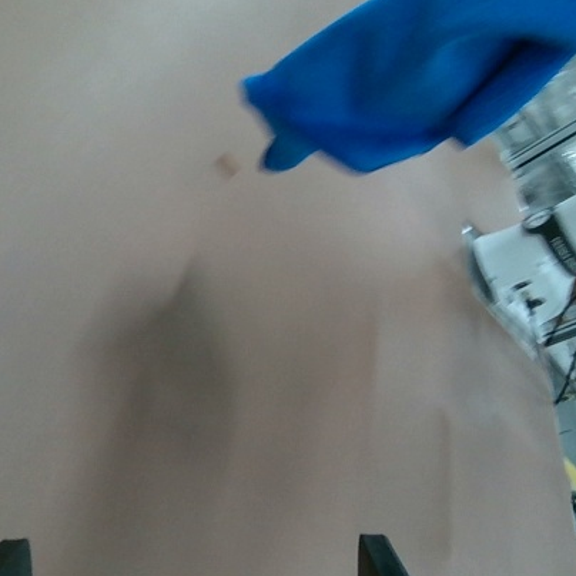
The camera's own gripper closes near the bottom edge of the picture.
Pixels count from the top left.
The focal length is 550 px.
move needed by the fingertips to reach the blue cloth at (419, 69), gripper frame -> Move the gripper 10.9 centimeters to the right, 19.4 centimeters up and 14.4 centimeters forward.
